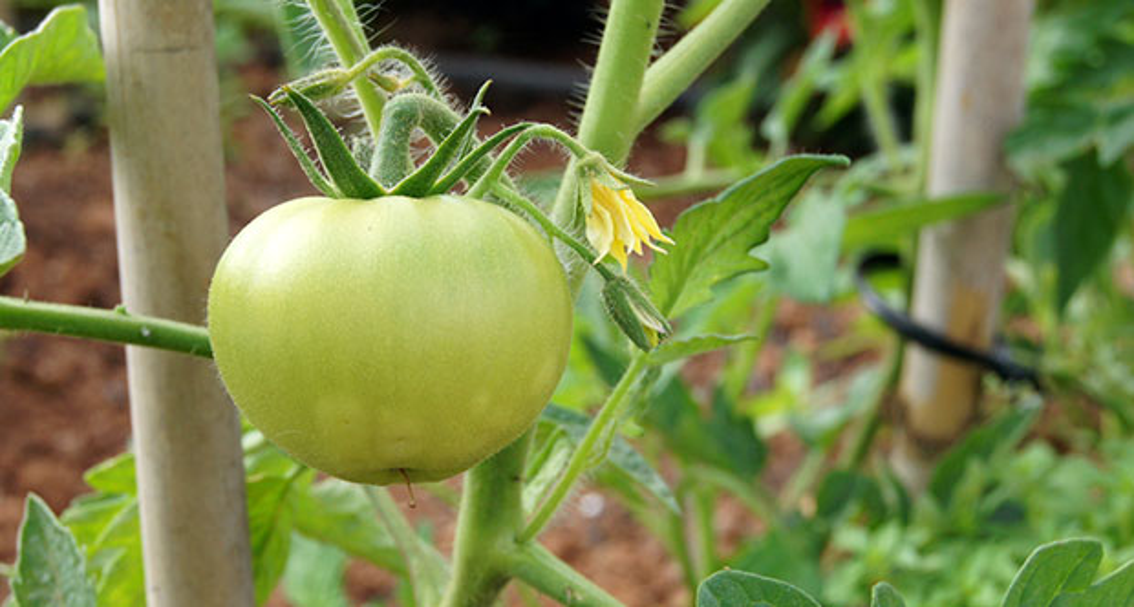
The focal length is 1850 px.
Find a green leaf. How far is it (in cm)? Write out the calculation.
Location: (728, 233)
Edge pixels: (655, 300), (840, 156)
Size in pixels = sqrt((840 - 655)^2 + (300 - 156)^2) = 234 px
Real size: about 5.7 cm
Depth = focal length * real size / size in pixels = 1850 * 5.7 / 234 = 45.1 cm
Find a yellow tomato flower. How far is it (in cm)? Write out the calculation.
Location: (620, 222)
Edge pixels: (591, 180), (641, 253)
Size in pixels = sqrt((641 - 591)^2 + (253 - 180)^2) = 88 px
Real size: about 1.9 cm
Depth = focal length * real size / size in pixels = 1850 * 1.9 / 88 = 39.9 cm
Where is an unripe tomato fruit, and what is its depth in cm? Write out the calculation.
Location: (388, 331)
Edge pixels: (209, 328), (567, 339)
Size in pixels = sqrt((567 - 209)^2 + (339 - 328)^2) = 358 px
Real size: about 7.1 cm
Depth = focal length * real size / size in pixels = 1850 * 7.1 / 358 = 36.7 cm
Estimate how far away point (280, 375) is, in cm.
36.5
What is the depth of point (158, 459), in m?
0.491
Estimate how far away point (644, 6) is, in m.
0.446
